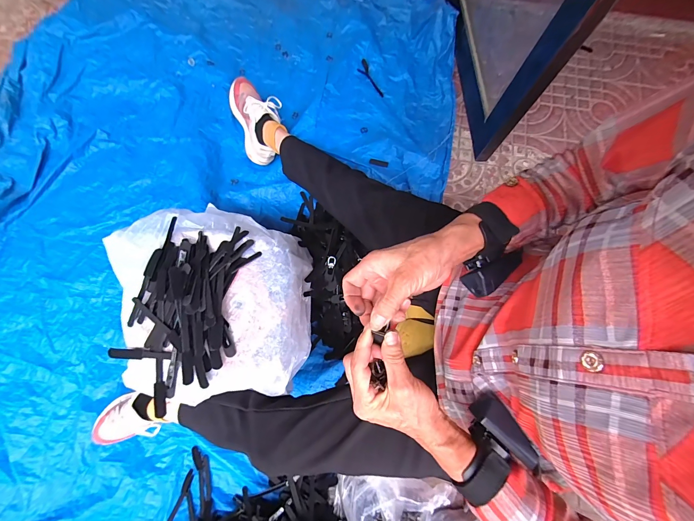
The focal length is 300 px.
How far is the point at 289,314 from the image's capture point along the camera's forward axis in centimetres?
54.7

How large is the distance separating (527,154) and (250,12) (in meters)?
1.070

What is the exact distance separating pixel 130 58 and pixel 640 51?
1.795 m

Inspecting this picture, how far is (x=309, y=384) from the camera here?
29.34 inches

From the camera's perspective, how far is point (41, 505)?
0.693m

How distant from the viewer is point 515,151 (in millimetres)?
948

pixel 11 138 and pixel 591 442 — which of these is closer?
pixel 591 442

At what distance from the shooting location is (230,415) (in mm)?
538

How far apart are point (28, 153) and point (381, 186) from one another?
3.588ft

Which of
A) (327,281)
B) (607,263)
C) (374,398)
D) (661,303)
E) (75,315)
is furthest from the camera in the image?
(75,315)

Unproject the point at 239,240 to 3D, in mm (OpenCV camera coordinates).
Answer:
(-203, -38, 567)

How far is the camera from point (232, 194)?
2.811 feet

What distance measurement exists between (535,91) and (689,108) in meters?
0.487

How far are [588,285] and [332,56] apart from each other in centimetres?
105.4

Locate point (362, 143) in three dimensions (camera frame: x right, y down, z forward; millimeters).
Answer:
(49, -361, 925)

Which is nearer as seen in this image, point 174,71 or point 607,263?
point 607,263

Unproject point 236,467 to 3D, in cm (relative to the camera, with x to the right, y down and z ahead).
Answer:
(-26.2, 49.1, 70.9)

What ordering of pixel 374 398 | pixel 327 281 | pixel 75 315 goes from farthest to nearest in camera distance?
pixel 75 315 > pixel 327 281 > pixel 374 398

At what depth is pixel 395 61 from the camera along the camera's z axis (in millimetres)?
1011

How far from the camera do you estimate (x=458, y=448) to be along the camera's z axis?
11.16 inches

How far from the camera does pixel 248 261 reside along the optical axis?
1.853 ft

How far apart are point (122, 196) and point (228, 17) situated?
2.392ft

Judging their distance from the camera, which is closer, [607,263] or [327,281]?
[607,263]
